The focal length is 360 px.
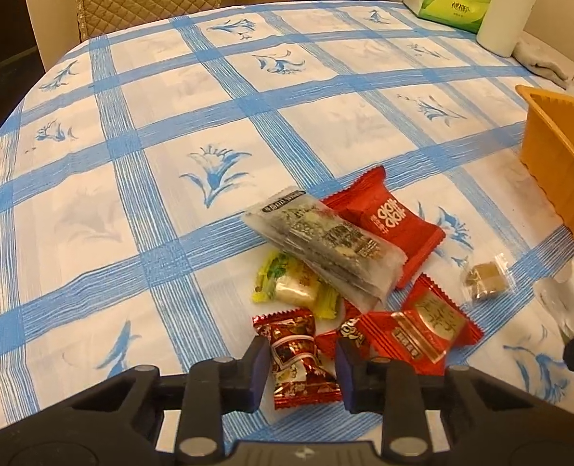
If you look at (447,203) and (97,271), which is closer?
(97,271)

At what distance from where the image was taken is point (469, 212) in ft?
0.799

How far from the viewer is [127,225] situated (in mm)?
214

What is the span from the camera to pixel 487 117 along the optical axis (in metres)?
0.332

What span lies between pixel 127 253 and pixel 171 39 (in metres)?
0.305

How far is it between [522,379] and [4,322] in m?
0.322

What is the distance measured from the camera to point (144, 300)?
0.611ft

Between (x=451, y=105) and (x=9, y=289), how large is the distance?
1.380ft

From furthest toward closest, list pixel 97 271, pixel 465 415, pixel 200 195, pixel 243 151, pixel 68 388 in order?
pixel 243 151 > pixel 200 195 > pixel 97 271 > pixel 68 388 > pixel 465 415

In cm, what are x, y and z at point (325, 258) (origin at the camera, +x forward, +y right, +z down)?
(17.4, 1.9, 1.2)

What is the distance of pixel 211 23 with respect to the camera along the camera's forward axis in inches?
15.99

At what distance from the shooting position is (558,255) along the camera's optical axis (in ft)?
0.749

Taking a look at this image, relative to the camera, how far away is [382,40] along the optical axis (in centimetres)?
41.7

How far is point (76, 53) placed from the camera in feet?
1.181

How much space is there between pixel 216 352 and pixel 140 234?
90 millimetres

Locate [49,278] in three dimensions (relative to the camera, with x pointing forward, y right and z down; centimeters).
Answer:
(18.8, -14.8, 2.6)

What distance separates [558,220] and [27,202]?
43.7 cm

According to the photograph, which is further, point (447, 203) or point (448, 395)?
point (447, 203)

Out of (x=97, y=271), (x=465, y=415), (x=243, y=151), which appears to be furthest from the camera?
(x=243, y=151)

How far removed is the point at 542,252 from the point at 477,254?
69 millimetres

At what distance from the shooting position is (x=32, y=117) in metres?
0.281

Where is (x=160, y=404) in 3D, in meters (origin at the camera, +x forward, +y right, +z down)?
(0.085, -0.035, 0.046)

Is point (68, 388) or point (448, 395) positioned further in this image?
point (68, 388)
